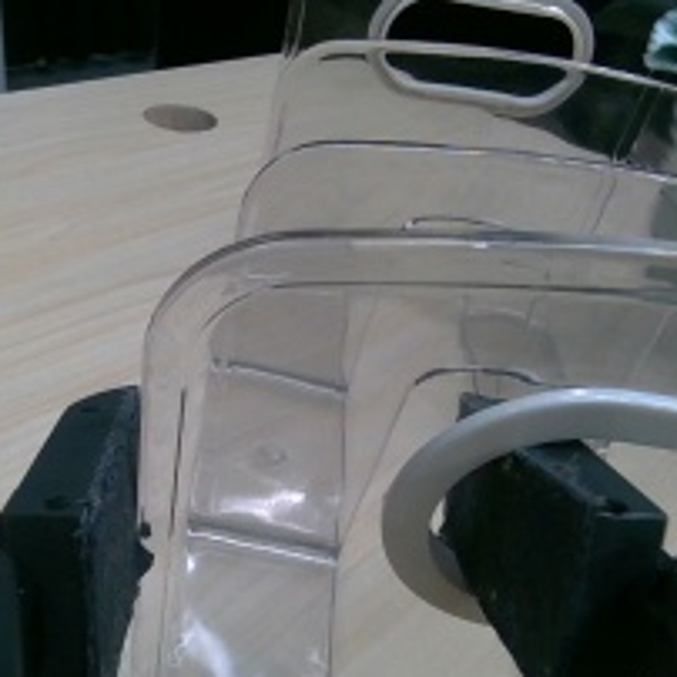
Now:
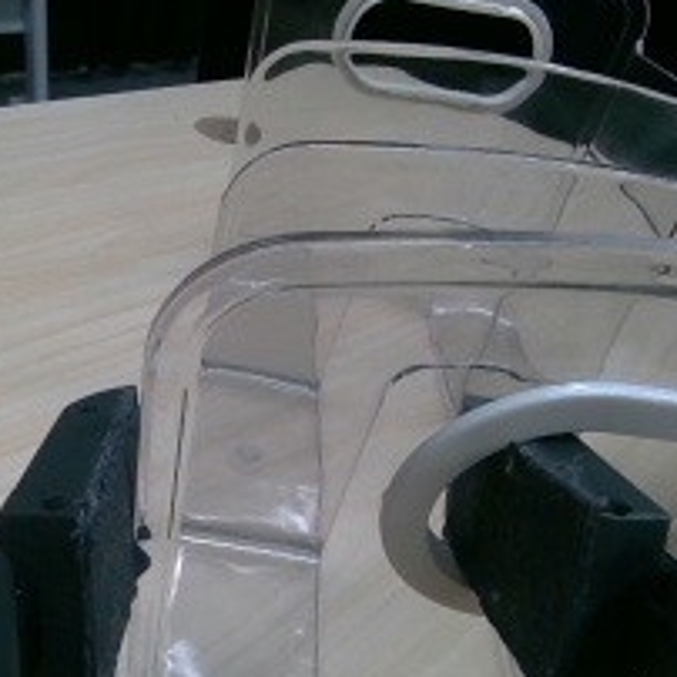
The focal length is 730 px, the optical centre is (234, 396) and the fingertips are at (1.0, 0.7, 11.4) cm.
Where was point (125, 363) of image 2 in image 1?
[68, 358]
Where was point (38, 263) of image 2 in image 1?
out of view
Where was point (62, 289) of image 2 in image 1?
[5, 286]
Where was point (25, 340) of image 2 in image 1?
out of view
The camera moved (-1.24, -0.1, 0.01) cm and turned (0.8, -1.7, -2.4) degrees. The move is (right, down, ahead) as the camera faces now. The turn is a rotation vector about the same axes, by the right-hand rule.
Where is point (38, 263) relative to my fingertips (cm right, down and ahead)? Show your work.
In image 1: out of view, so can't triangulate
Depth by eye ~ 33.3 cm
Right of the camera = (x - centre x) * depth / focal length = (38 - 234) * 33.3 / 730 = -8.9 cm
Down from the camera = (y - centre y) * depth / focal length = (263 - 396) * 33.3 / 730 = -6.1 cm
From the fingertips = (right, down, depth) - fingertips = (-8.9, -6.1, 33.3) - (1.0, 0.7, 11.4) = (-9.9, -6.8, 21.9) cm
Between the fingers? no
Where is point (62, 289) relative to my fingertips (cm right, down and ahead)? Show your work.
In image 1: (5, 286)
Lens distortion: small
Without the rotation = (5, 286) rotated by (-0.8, 1.7, 2.4) degrees = (34, 288)
Parallax in x = 34 - 62 = -28 px
Pixels from centre = 34 - 234 = -200 px
Depth = (focal length * move right - pixels from centre * move ahead) / parallax = (730 * (-1.24) - (-200) * 0.01) / (-28) = (-905.2 - (-2)) / (-28) = -903.2 / (-28) = 32.3 cm
Right of the camera = (x - centre x) * depth / focal length = (62 - 234) * 32.3 / 730 = -7.6 cm
Down from the camera = (y - centre y) * depth / focal length = (289 - 396) * 32.3 / 730 = -4.7 cm
From the fingertips = (right, down, depth) - fingertips = (-7.6, -4.7, 32.3) - (1.0, 0.7, 11.4) = (-8.6, -5.4, 20.9) cm
Between the fingers? no
